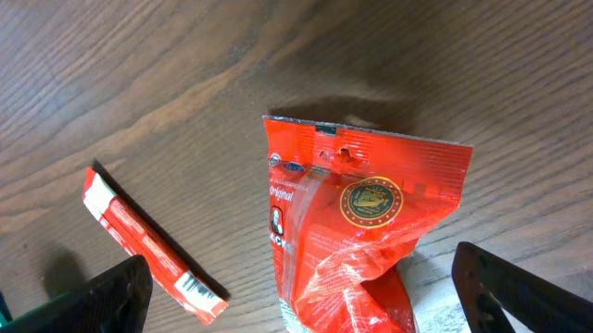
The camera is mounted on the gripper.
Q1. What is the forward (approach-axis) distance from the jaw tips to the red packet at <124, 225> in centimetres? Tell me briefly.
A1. 12.1 centimetres.

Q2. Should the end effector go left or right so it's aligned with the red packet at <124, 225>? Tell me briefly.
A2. Going by the photo, left.

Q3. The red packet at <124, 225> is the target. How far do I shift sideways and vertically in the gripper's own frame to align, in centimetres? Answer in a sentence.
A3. It's 13.3 centimetres to the left and 6.9 centimetres down in the gripper's frame.

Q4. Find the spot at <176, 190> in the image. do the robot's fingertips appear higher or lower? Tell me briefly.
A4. In the image, the robot's fingertips appear lower than the spot at <176, 190>.

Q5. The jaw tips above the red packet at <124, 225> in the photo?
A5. No.

